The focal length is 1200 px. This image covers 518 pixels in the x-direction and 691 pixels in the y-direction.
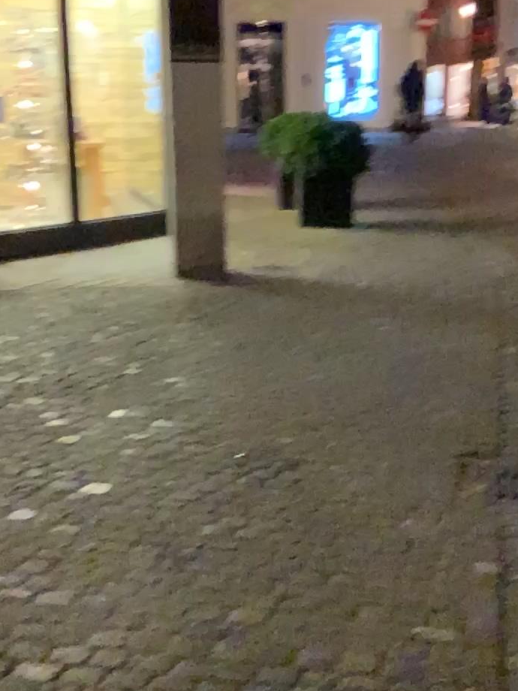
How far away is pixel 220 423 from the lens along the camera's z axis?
4727 mm

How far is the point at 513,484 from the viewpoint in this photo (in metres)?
4.08

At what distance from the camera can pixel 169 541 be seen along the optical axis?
11.6 feet

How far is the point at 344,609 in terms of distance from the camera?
3.11 metres

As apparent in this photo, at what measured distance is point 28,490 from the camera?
12.9ft

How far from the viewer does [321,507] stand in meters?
3.84

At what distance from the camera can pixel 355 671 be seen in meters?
2.78
